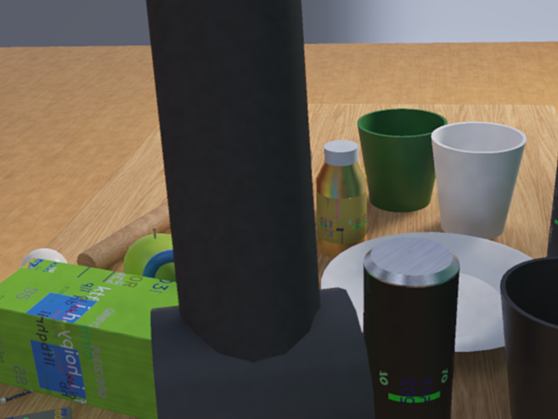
### What's the range from the camera to the point at 464,273?
(A) 1235 millimeters (B) 689 millimeters
B

### What distance separates the cup seen at 399,157 from the bottle seen at 340,199?
(A) 460 millimeters (B) 50 millimeters (C) 104 millimeters (D) 219 millimeters
C

### whats closer to the camera the point at 251,244 or the point at 509,255
(A) the point at 509,255 (B) the point at 251,244
B

### Which one's nearer, the point at 330,411 or the cup seen at 399,157?
(A) the point at 330,411 (B) the cup seen at 399,157
A

